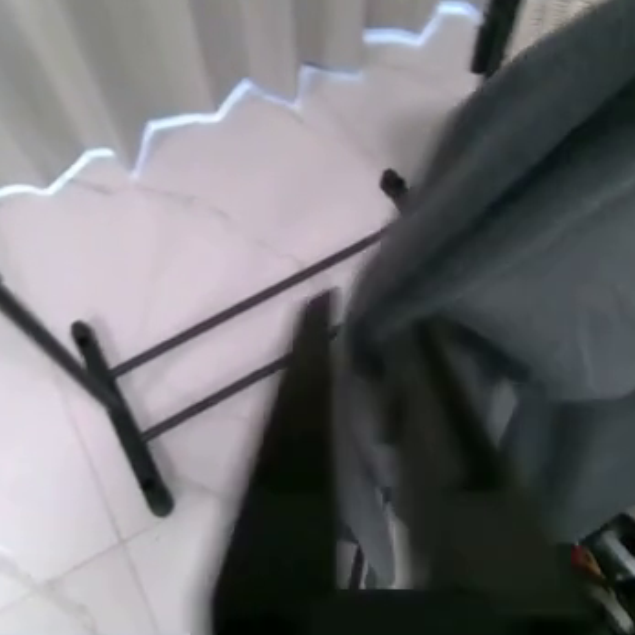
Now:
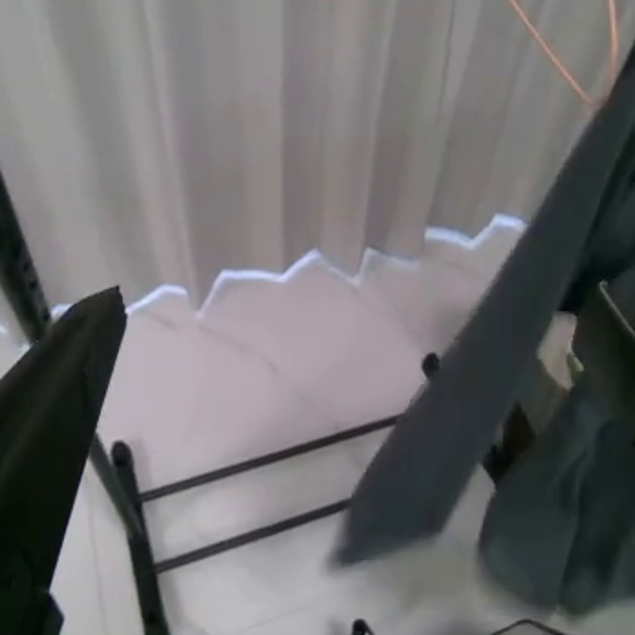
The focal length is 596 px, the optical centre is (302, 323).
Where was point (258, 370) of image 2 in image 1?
[209, 222]
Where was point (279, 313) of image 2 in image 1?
[220, 157]
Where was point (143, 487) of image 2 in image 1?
[113, 362]
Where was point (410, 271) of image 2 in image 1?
[355, 85]
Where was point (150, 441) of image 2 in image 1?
[110, 316]
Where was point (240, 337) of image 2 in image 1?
[183, 191]
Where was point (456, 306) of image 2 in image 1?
[409, 114]
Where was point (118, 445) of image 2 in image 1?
[76, 325]
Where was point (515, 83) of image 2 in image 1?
out of view
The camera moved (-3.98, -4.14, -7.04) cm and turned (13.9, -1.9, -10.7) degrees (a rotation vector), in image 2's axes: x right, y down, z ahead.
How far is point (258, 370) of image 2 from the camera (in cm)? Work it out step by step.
Match in image 1: (209, 222)
Lens distortion: small
Without the rotation = (209, 222) rotated by (-13.9, 1.9, 10.7) degrees = (237, 354)
Disparity in x = 237 - 258 = -21 px
Pixels from centre = 237 - 302 = -65 px
Depth = (focal length · move right - pixels from centre · move ahead) / disparity = (596 · (-3.98) - (-65) · (-7.04)) / (-21) = (-2372.08 - 457.6) / (-21) = -2829.68 / (-21) = 134.7 cm
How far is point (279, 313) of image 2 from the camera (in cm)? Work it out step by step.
Match in image 1: (220, 157)
Lens distortion: small
Without the rotation = (220, 157) rotated by (-13.9, 1.9, 10.7) degrees = (261, 295)
Disparity in x = 261 - 279 = -18 px
Pixels from centre = 261 - 302 = -41 px
Depth = (focal length · move right - pixels from centre · move ahead) / disparity = (596 · (-3.98) - (-41) · (-7.04)) / (-18) = (-2372.08 - 288.64) / (-18) = -2660.72 / (-18) = 147.8 cm
